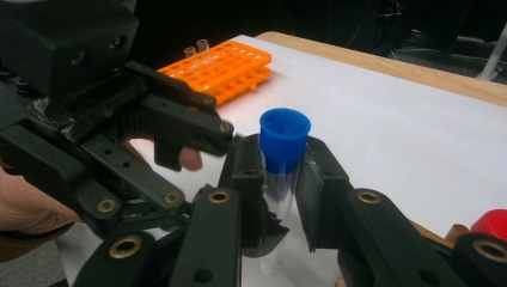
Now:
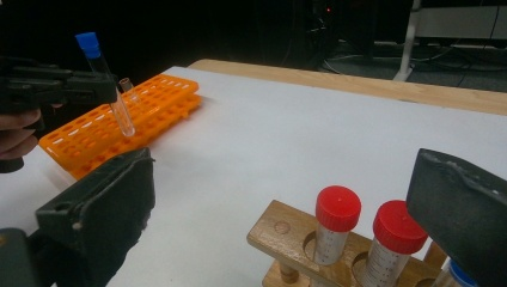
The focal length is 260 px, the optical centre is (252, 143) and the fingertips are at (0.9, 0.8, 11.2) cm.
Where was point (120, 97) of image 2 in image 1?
[194, 57]
